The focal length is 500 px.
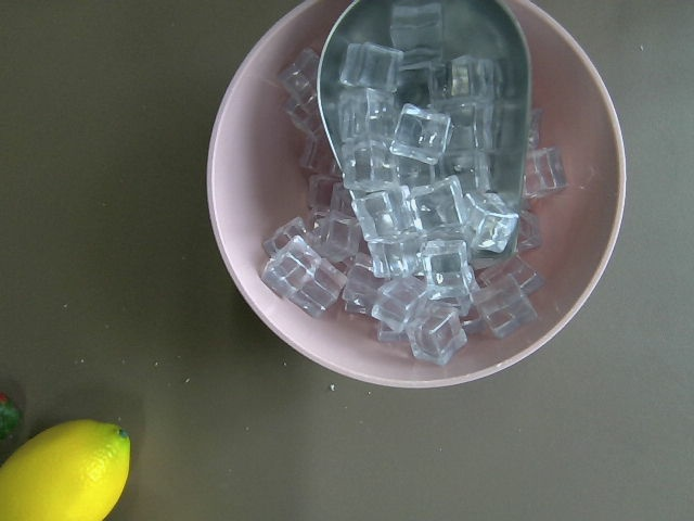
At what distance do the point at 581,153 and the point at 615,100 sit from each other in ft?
0.330

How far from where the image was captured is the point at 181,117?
339 millimetres

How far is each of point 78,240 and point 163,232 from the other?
2.30 inches

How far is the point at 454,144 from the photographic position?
0.809 feet

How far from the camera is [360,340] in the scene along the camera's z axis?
0.929 ft

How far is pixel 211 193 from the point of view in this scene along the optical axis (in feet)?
0.795

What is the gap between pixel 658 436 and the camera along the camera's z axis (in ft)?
1.093

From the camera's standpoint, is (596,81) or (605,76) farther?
(605,76)

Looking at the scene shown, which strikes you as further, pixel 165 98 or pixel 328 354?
pixel 165 98

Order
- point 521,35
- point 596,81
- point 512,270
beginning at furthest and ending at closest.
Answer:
1. point 512,270
2. point 596,81
3. point 521,35

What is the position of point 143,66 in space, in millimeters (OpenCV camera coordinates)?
(-139, -130, 340)

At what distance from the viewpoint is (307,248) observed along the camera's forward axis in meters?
0.274

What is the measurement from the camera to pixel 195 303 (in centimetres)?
34.0

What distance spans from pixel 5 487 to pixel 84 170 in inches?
7.85

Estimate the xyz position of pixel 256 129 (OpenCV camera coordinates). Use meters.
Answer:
(-0.049, -0.070, 0.270)

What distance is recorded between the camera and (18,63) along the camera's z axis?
34.2cm

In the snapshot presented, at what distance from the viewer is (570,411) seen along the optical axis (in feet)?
1.098

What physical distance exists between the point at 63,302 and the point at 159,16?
0.672 ft

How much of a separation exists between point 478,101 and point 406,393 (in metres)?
0.193

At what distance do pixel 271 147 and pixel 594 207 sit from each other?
177 mm

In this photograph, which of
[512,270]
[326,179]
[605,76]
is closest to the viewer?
[512,270]

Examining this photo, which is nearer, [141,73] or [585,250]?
[585,250]

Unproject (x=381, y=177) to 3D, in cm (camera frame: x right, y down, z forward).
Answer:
(1.6, -4.1, 25.0)
